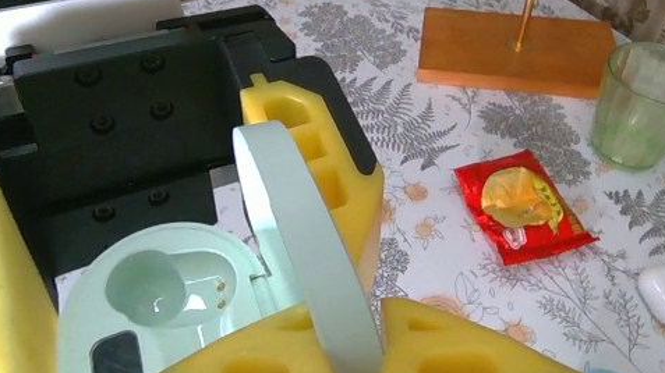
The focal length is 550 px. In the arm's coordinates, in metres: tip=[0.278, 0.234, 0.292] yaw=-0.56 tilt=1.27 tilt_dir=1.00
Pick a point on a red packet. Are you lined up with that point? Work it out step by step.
Red packet: pixel (510, 195)
Going straight down, the gripper lands at: (359, 326)
Gap right in the image ≈ 0.134 m
Gap up in the image ≈ 0.241 m
Image right, in the arm's axes = (cos(yaw), sin(yaw)) = (cos(-0.56), sin(-0.56)) = (0.847, -0.531)
Image up, in the arm's axes = (-sin(yaw), cos(yaw)) = (0.531, 0.847)
Move = gap right · image right + gap up · image up = 0.134 · (0.847, -0.531) + 0.241 · (0.531, 0.847) = (0.241, 0.133) m
Target = tip + move = (0.278, 0.234) + (0.241, 0.133) = (0.519, 0.367) m
Length of the move = √(0.241² + 0.133²) = 0.275 m
Lined up (within 0.02 m)? 0.275 ≥ 0.02, so no
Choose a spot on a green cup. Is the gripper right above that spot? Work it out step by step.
Green cup: pixel (644, 102)
Going straight down, the gripper lands at: (359, 326)
Gap right in the image ≈ 0.231 m
Gap up in the image ≈ 0.271 m
Image right, in the arm's axes = (cos(yaw), sin(yaw)) = (cos(-0.56), sin(-0.56)) = (0.847, -0.531)
Image up, in the arm's axes = (-sin(yaw), cos(yaw)) = (0.531, 0.847)
Move = gap right · image right + gap up · image up = 0.231 · (0.847, -0.531) + 0.271 · (0.531, 0.847) = (0.340, 0.107) m
Target = tip + move = (0.278, 0.234) + (0.340, 0.107) = (0.618, 0.341) m
Length of the move = √(0.340² + 0.107²) = 0.356 m
Lined up (within 0.02 m)? 0.356 ≥ 0.02, so no
